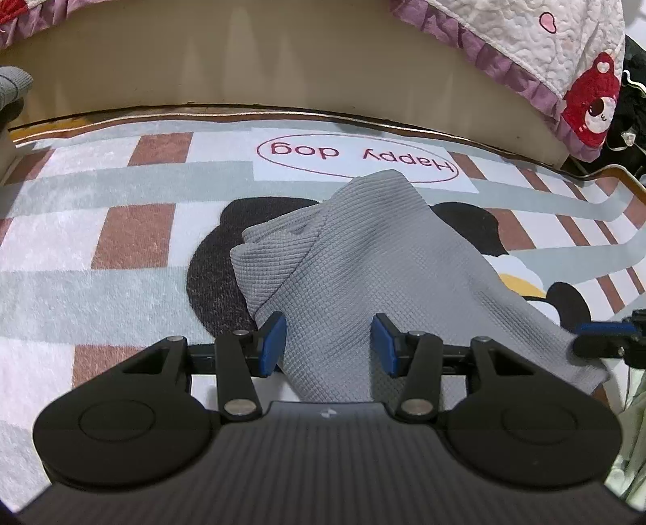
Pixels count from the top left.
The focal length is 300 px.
[request] Compute the depth of the spot at pixel [252, 320] in camera coordinates.
[reply] 7.7 in.
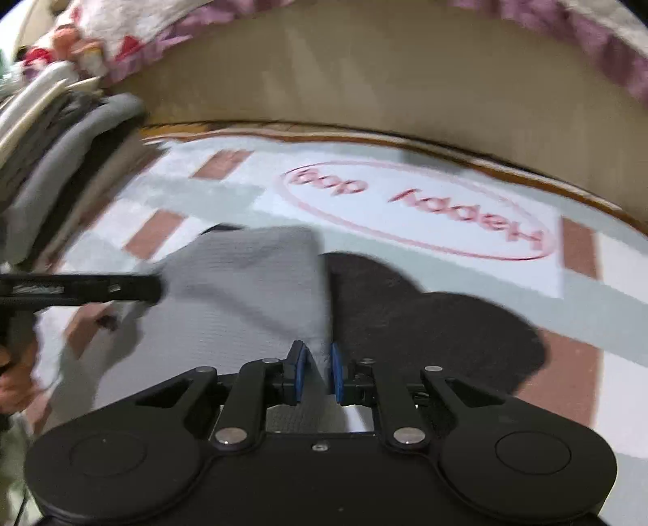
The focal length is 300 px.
[request] Compute the depth of the spot at pixel [466, 420] in camera coordinates.
[reply] 2.3 in.
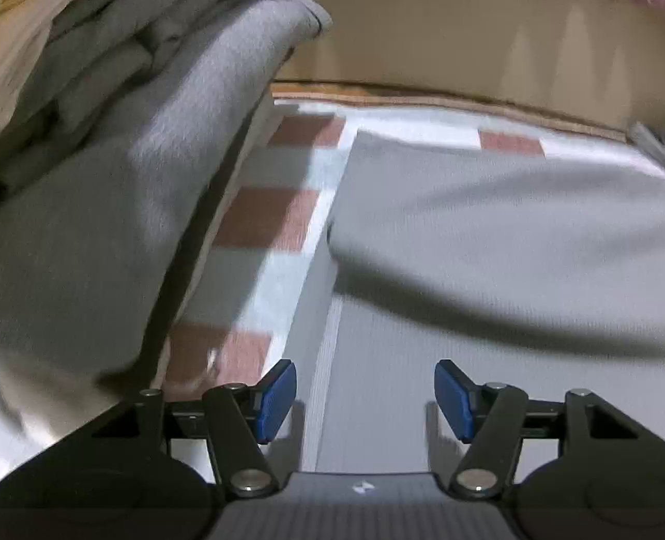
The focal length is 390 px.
[request] Compute the depth of the spot at pixel [99, 373] in camera coordinates.
[reply] 5.6 in.
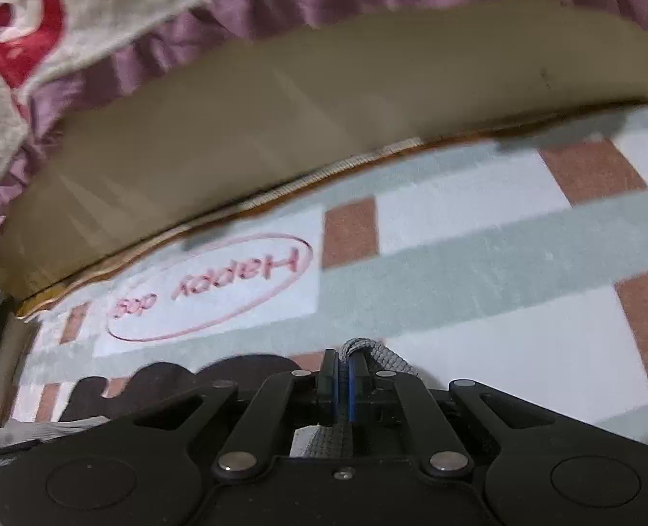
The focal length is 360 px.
[request] Compute the depth of the spot at pixel [293, 296] in camera coordinates.
[reply] 9.8 in.
